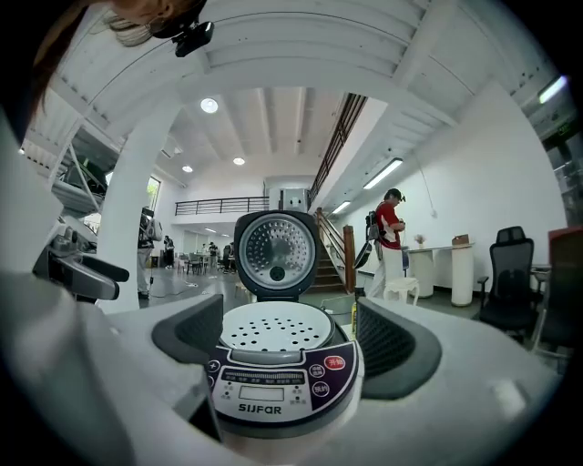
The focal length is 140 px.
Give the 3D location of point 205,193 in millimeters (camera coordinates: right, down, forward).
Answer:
(-3912, -1681, 5749)

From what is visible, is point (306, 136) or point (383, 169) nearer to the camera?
point (383, 169)

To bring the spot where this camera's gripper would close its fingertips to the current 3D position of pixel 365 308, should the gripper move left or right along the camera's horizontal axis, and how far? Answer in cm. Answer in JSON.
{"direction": "right", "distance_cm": 5.0}

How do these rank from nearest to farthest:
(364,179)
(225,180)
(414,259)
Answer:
1. (414,259)
2. (364,179)
3. (225,180)

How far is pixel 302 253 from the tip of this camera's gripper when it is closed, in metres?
0.318

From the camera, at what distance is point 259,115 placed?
3947mm

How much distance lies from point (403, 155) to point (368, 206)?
5.354 ft

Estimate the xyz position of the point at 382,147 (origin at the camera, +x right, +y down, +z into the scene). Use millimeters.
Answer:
(1662, -1456, 1963)

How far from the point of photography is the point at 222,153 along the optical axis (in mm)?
5389

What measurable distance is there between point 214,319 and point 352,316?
535 mm

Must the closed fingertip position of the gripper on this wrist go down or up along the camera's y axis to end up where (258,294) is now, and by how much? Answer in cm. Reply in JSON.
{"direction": "down", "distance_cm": 14.7}

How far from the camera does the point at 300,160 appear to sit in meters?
6.147

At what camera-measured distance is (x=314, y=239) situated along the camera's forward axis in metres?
0.412

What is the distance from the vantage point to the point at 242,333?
0.254 meters

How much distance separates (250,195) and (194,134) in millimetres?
3404

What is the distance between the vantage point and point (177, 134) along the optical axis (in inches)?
144.03

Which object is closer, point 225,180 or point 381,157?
point 381,157

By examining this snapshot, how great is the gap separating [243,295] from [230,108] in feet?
17.923

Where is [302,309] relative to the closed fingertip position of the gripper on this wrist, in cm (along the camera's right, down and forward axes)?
(4.4, 16.2, 22.7)

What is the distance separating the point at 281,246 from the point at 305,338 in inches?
10.11

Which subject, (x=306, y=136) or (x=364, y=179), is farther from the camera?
(x=306, y=136)

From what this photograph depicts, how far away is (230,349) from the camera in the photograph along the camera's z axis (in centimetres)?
12.6

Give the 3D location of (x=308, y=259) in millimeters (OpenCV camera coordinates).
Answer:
(60, 95, 416)

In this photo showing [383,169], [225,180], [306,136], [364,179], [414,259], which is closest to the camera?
[414,259]

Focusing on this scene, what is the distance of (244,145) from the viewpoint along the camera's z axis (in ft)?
17.307

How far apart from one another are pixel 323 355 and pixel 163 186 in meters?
7.639

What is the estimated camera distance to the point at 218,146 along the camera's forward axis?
493.5 cm
